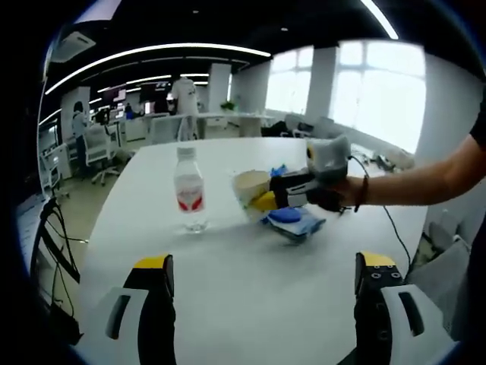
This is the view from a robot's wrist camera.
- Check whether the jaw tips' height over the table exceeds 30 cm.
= No
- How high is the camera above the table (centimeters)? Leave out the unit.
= 24.8
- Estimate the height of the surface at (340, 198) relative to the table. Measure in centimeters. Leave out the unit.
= 10.8
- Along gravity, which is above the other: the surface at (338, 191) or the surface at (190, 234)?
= surface at (338, 191)
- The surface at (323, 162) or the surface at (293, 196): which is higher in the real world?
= surface at (323, 162)
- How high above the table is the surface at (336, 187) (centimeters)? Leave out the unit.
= 13.1
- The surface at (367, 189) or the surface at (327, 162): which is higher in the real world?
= surface at (327, 162)
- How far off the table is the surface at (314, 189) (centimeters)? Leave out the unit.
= 12.7
